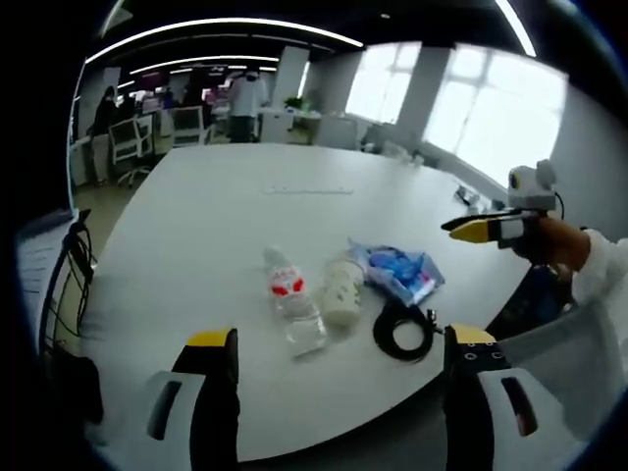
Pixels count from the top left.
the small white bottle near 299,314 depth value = 25 cm.
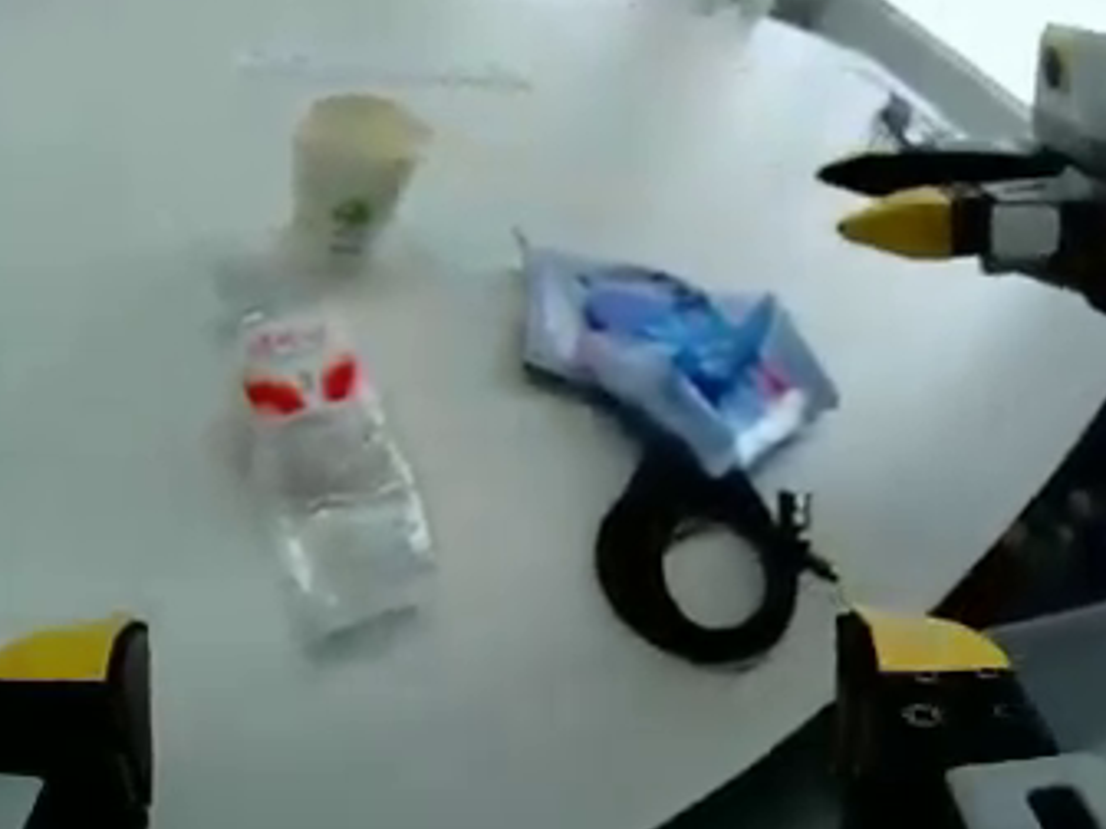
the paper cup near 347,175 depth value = 34 cm.
